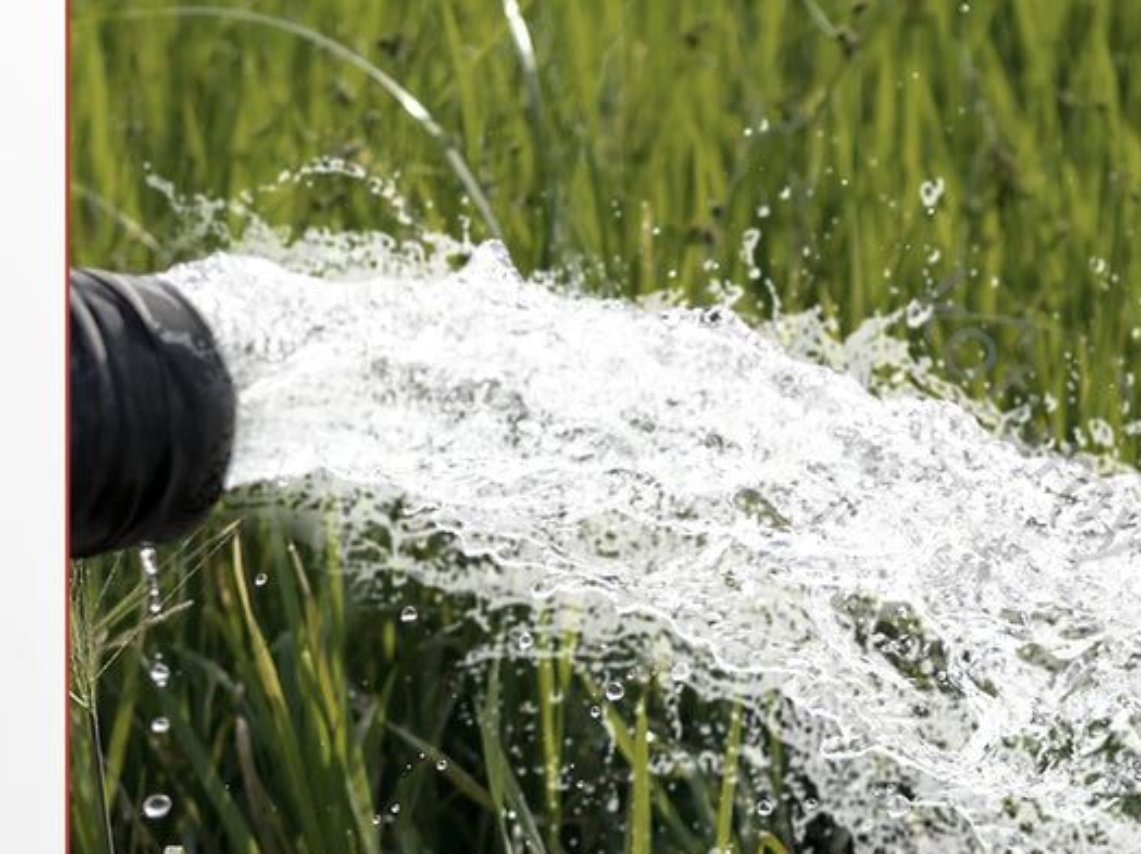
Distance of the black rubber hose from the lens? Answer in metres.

It's roughly 1.95 m from the lens.

